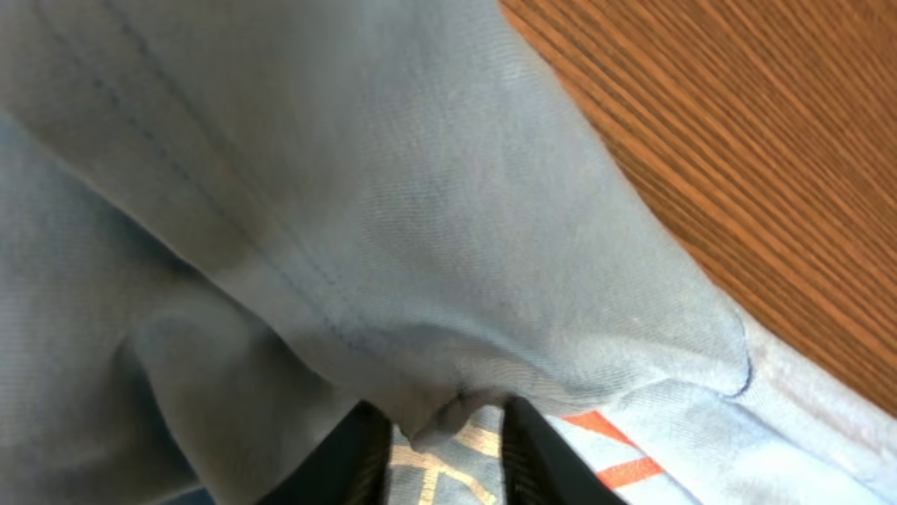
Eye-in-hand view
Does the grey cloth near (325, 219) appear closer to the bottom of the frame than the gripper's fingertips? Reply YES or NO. NO
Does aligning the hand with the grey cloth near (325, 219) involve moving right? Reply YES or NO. NO
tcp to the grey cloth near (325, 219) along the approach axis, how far 0.6 centimeters
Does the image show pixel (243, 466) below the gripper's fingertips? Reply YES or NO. YES
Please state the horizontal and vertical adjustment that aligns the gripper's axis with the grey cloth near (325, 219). 2.2 centimeters left, 4.1 centimeters up
